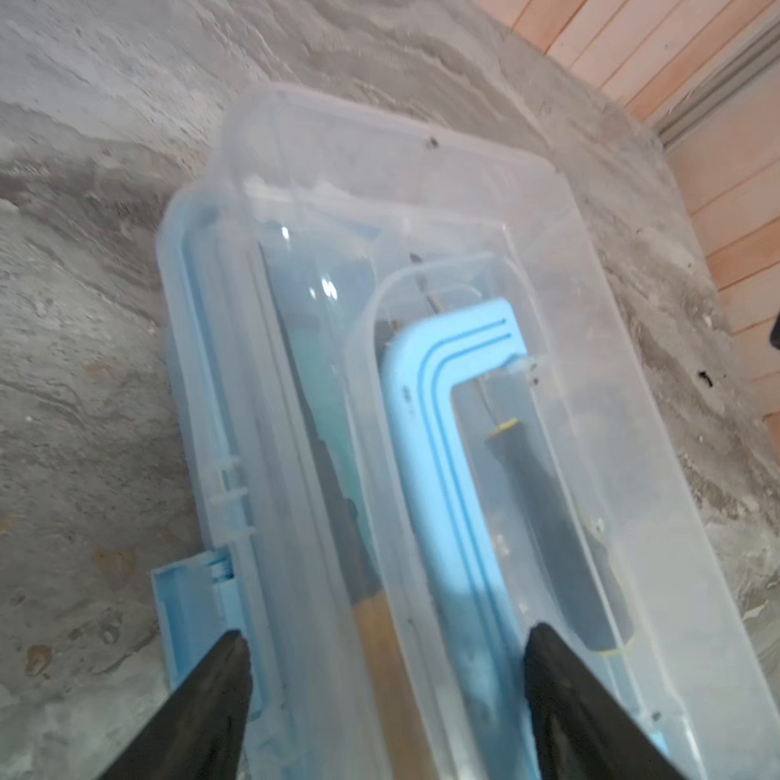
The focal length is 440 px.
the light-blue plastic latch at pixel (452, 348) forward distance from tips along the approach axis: 50mm.
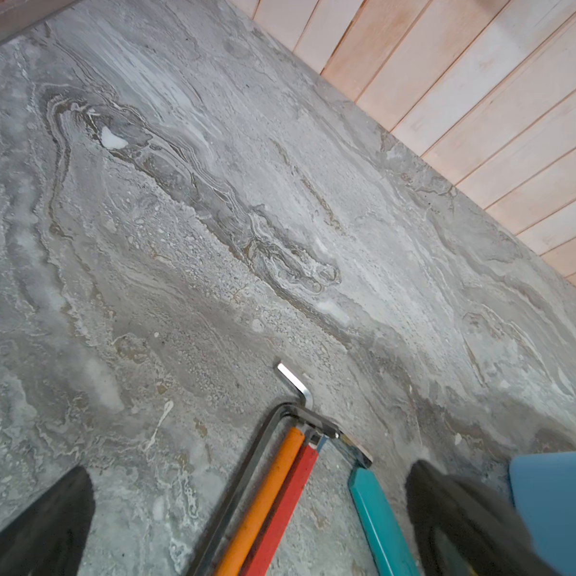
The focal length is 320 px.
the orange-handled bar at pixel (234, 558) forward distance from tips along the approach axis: 37mm.
